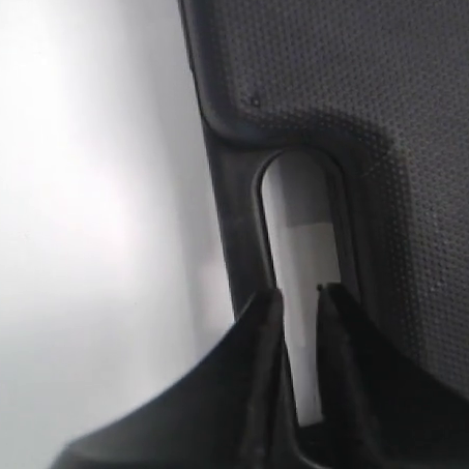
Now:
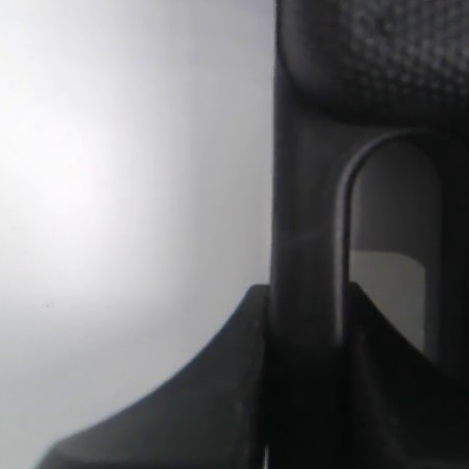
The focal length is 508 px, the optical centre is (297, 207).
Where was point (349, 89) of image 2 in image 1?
moved
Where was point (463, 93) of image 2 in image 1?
moved
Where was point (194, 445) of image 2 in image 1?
on the gripper
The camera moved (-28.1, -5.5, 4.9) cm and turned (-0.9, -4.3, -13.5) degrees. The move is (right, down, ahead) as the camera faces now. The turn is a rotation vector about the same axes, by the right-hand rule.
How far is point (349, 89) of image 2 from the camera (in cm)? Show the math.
In image 1: it moved, so can't triangulate
Depth ≈ 8.3 cm
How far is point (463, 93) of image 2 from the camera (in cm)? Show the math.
In image 1: it moved, so can't triangulate
Depth ≈ 8.2 cm
